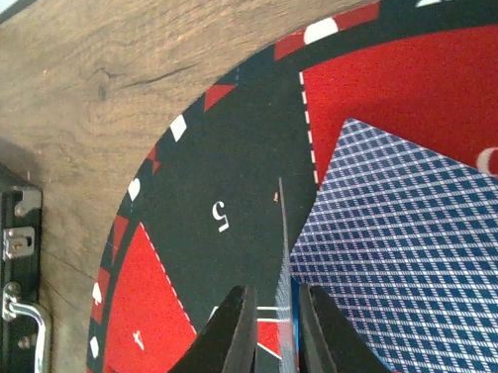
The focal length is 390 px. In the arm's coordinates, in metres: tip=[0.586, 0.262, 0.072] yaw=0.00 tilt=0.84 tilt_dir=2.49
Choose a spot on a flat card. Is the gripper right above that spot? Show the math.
Flat card: at (450, 267)
Going straight down, the gripper lands at: (357, 278)
Error right in the image ≈ 0.030 m
Error up in the image ≈ 0.008 m
Image right, in the arm's axes = (cos(yaw), sin(yaw)) = (cos(0.00), sin(0.00)) = (1.000, 0.000)
Image up, in the arm's axes = (-sin(yaw), cos(yaw)) = (0.000, 1.000)
Move = error right · image right + error up · image up = 0.030 · (1.000, 0.000) + 0.008 · (0.000, 1.000) = (0.030, 0.008) m
New position = tip + move = (0.586, 0.262) + (0.030, 0.008) = (0.616, 0.270) m
Length of the move = √(0.030² + 0.008²) = 0.031 m
Lined up (within 0.02 m)? 0.031 ≥ 0.02, so no
